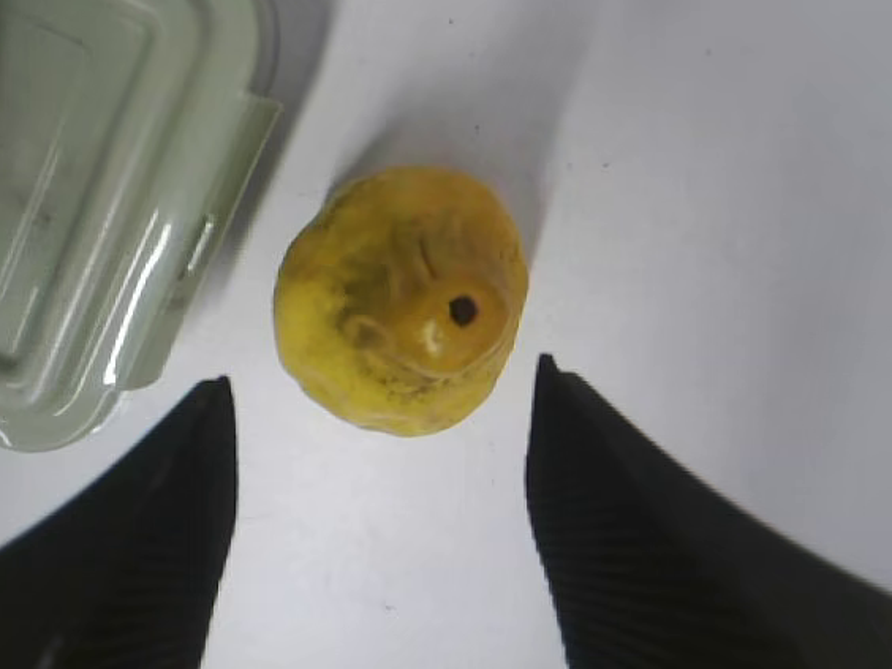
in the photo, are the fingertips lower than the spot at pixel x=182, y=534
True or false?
false
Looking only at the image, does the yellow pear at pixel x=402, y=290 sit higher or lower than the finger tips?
higher
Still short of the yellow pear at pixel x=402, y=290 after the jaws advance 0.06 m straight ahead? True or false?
false
